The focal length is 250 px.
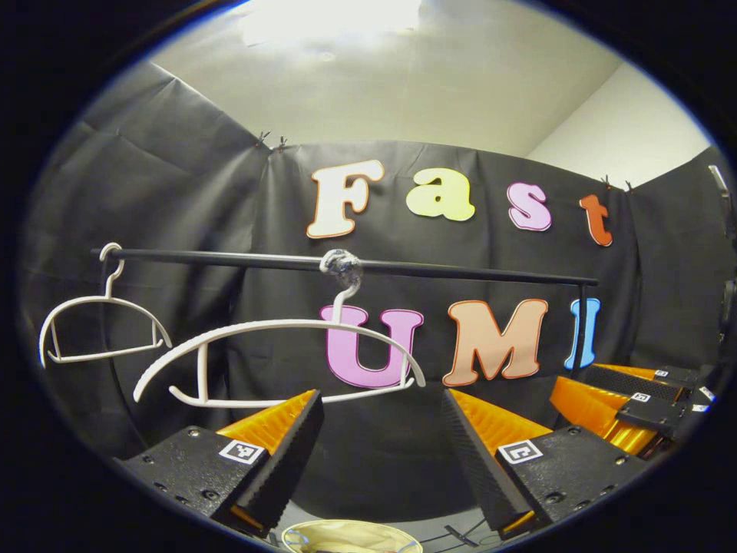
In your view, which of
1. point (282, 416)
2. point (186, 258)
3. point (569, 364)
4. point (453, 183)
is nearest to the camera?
point (282, 416)

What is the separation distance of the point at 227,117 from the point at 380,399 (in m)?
1.20

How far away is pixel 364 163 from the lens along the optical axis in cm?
84.6

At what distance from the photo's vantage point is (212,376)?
600 mm

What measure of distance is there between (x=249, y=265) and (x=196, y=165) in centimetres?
63.2

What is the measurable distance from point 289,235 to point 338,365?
51.3 centimetres

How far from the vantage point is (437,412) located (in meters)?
0.57

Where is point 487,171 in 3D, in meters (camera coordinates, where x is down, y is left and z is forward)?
(-0.438, -0.429, 0.745)

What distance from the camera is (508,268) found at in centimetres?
64.6

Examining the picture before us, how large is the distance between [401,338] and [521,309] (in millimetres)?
350

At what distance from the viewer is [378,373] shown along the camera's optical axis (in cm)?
63.2

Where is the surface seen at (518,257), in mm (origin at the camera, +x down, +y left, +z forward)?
(-67, -457, 648)

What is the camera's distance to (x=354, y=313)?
677mm

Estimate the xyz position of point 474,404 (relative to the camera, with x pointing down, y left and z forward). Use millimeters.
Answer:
(80, -57, 109)

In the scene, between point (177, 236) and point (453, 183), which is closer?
point (177, 236)

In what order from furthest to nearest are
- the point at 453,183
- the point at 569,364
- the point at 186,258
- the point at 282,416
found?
the point at 453,183 → the point at 569,364 → the point at 186,258 → the point at 282,416

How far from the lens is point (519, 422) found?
7.8 cm

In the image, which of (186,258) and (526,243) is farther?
(526,243)

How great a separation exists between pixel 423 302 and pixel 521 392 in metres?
0.43

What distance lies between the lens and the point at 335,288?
0.72 m

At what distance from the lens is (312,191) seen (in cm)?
85.3

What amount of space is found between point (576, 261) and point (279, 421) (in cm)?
90.4
